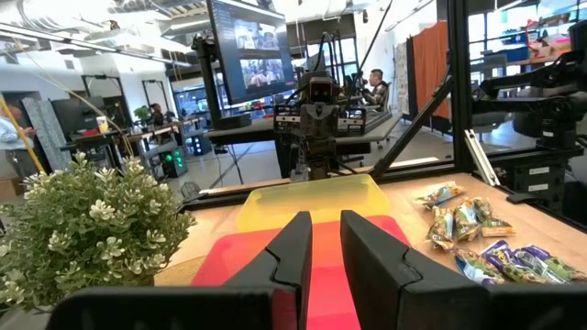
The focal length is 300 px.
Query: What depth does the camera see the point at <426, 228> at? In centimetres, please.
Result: 51.0 centimetres
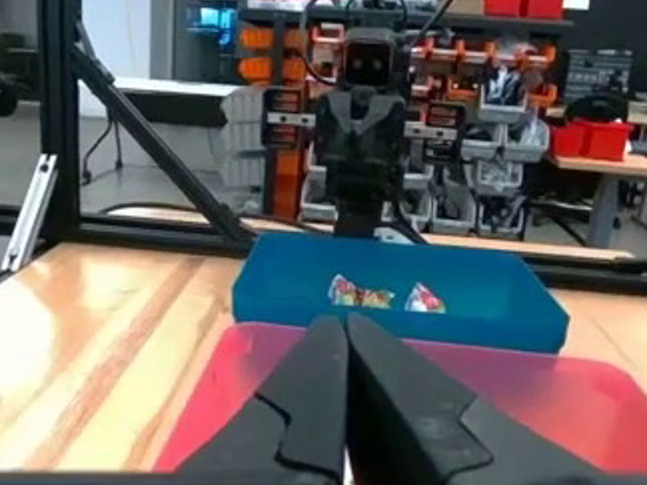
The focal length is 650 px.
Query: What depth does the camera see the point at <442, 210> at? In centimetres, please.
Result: 233.6 centimetres
